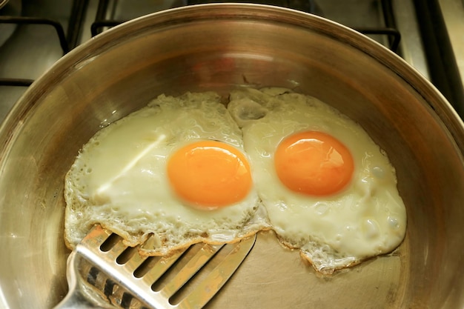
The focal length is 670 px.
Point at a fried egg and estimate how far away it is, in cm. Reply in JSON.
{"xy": [165, 177], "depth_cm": 33.2}
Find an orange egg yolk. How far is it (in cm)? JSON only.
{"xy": [210, 174], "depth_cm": 33.2}
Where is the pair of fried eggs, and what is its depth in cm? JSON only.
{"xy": [239, 177], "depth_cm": 33.2}
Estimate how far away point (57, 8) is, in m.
0.40
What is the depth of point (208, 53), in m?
0.37
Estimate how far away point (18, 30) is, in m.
0.39
